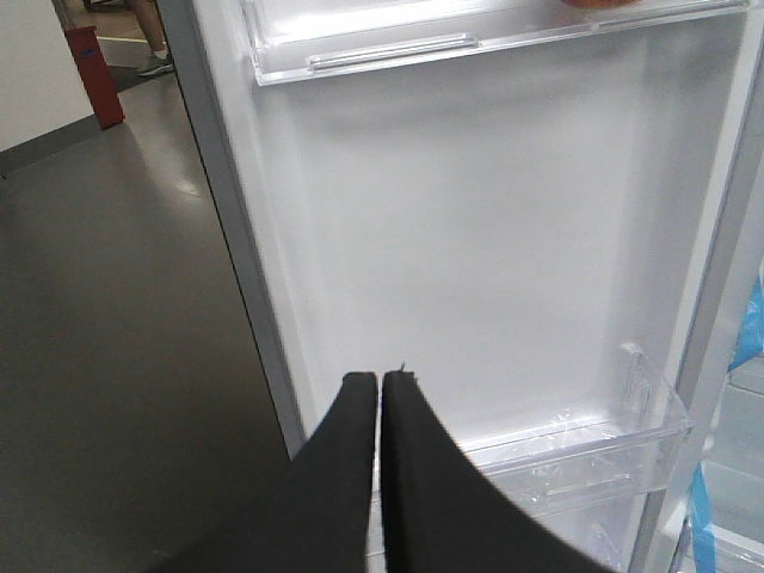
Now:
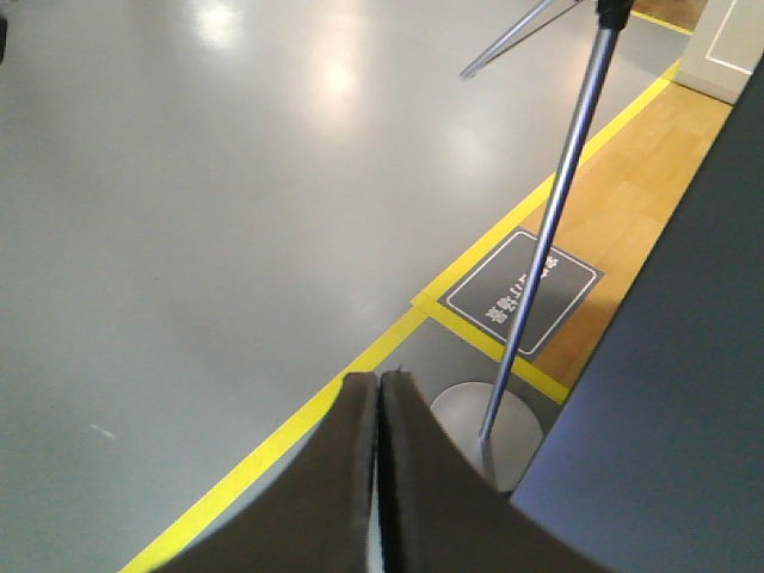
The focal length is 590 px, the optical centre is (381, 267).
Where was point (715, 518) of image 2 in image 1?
out of view
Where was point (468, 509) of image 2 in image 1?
on the gripper
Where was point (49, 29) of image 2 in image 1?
[42, 205]
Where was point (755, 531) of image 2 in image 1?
out of view
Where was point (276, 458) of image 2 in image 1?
hidden
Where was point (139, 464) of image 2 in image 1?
out of view
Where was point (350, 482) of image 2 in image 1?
on the gripper
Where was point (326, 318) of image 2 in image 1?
hidden
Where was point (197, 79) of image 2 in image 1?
[190, 214]
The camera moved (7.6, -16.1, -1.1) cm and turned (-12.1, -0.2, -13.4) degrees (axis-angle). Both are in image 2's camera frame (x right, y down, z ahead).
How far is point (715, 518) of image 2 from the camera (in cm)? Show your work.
In image 1: out of view, so can't triangulate
Depth by eye ≈ 48.5 cm
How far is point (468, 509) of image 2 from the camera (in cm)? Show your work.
In image 1: it moves with the camera, so can't triangulate
Depth by eye ≈ 7.1 cm
